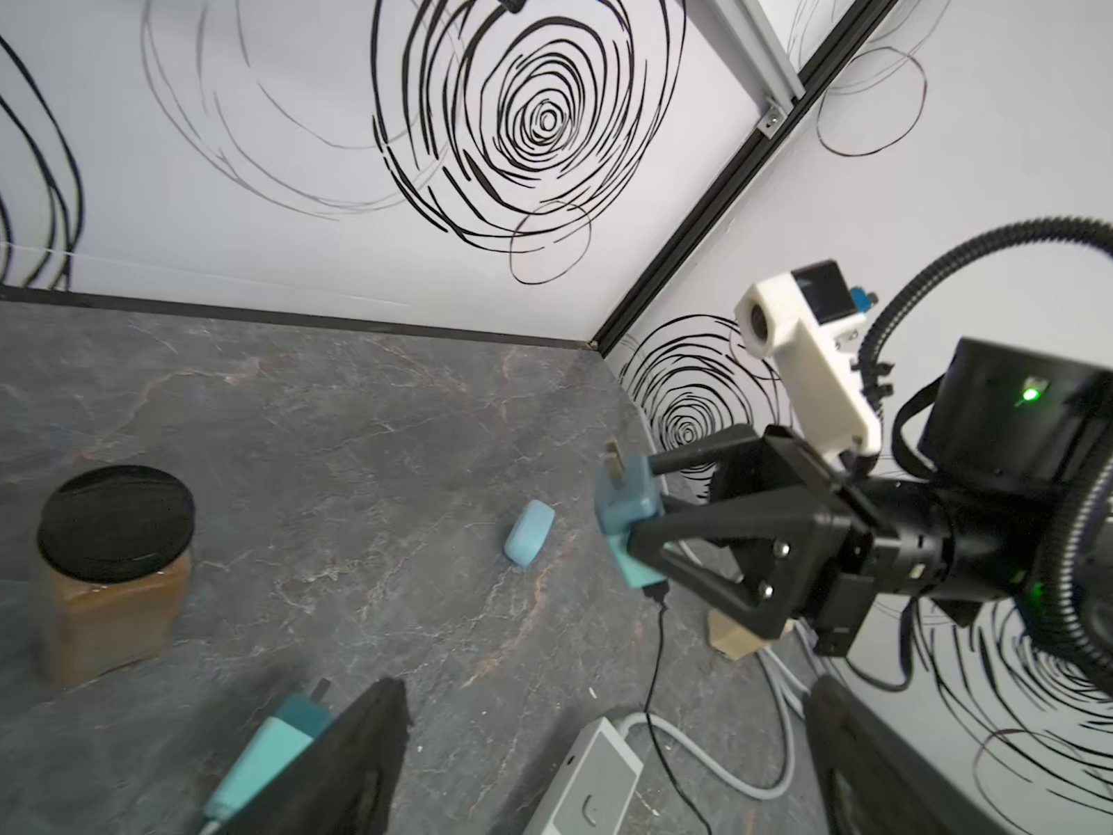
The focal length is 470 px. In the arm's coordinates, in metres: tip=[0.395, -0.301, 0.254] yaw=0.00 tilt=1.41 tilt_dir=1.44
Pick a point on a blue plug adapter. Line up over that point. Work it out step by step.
Blue plug adapter: pixel (625, 506)
Going straight down, the gripper lands: below the picture
Error right in the picture: about 0.047 m
Error up in the picture: about 0.101 m
Picture right, in the arm's axes = (cos(yaw), sin(yaw)) = (cos(0.00), sin(0.00)) = (1.000, 0.000)
Picture up, in the arm's axes = (-sin(yaw), cos(yaw)) = (0.000, 1.000)
Move = error right * picture right + error up * picture up = 0.047 * (1.000, 0.000) + 0.101 * (0.000, 1.000) = (0.047, 0.101) m
Target = tip + move = (0.395, -0.301) + (0.047, 0.101) = (0.442, -0.200) m
Length of the move = sqrt(0.047^2 + 0.101^2) = 0.111 m
Lined up before moving (within 0.02 m)? 0.111 >= 0.02, so no
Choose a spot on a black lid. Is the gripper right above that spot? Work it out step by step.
Black lid: pixel (115, 570)
Going straight down, the gripper lands: below the picture
Error right in the picture: about -0.111 m
Error up in the picture: about 0.062 m
Picture right, in the arm's axes = (cos(yaw), sin(yaw)) = (cos(0.00), sin(0.00)) = (1.000, 0.000)
Picture up, in the arm's axes = (-sin(yaw), cos(yaw)) = (0.000, 1.000)
Move = error right * picture right + error up * picture up = -0.111 * (1.000, 0.000) + 0.062 * (0.000, 1.000) = (-0.111, 0.062) m
Target = tip + move = (0.395, -0.301) + (-0.111, 0.062) = (0.284, -0.239) m
Length of the move = sqrt((-0.111)^2 + 0.062^2) = 0.127 m
Lined up (within 0.02 m)? 0.127 >= 0.02, so no
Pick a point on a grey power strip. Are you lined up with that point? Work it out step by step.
Grey power strip: pixel (590, 789)
Going straight down, the gripper lands: below the picture
Error right in the picture: about 0.158 m
Error up in the picture: about 0.055 m
Picture right, in the arm's axes = (cos(yaw), sin(yaw)) = (cos(0.00), sin(0.00)) = (1.000, 0.000)
Picture up, in the arm's axes = (-sin(yaw), cos(yaw)) = (0.000, 1.000)
Move = error right * picture right + error up * picture up = 0.158 * (1.000, 0.000) + 0.055 * (0.000, 1.000) = (0.158, 0.055) m
Target = tip + move = (0.395, -0.301) + (0.158, 0.055) = (0.553, -0.246) m
Length of the move = sqrt(0.158^2 + 0.055^2) = 0.167 m
Lined up (within 0.02 m)? 0.167 >= 0.02, so no
